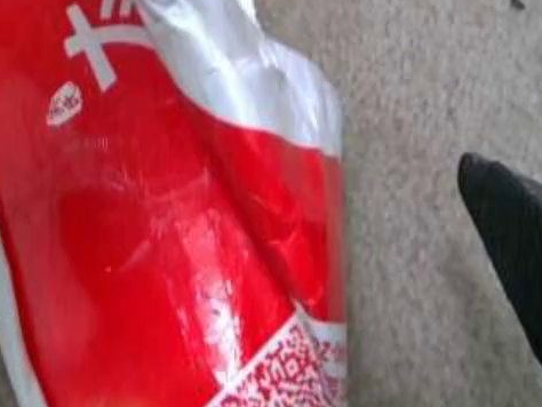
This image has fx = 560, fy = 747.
how far is the point at (x=104, y=223) from the point at (x=70, y=224) in real life
Tell me briefly.
=> 0.8 cm or so.
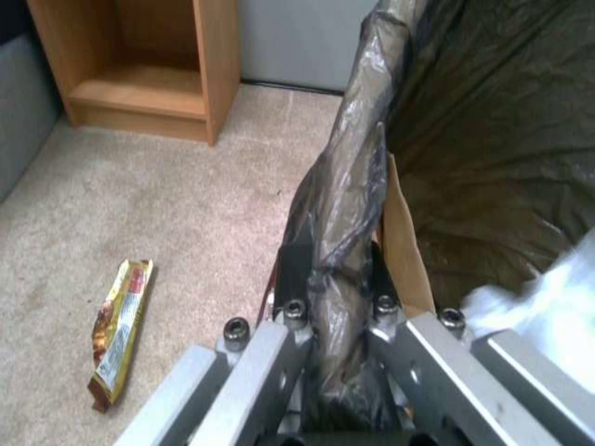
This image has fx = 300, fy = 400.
how far is the point at (x=140, y=28) from the point at (x=53, y=344) in real life
Tell me briefly.
=> 79.2 cm or so.
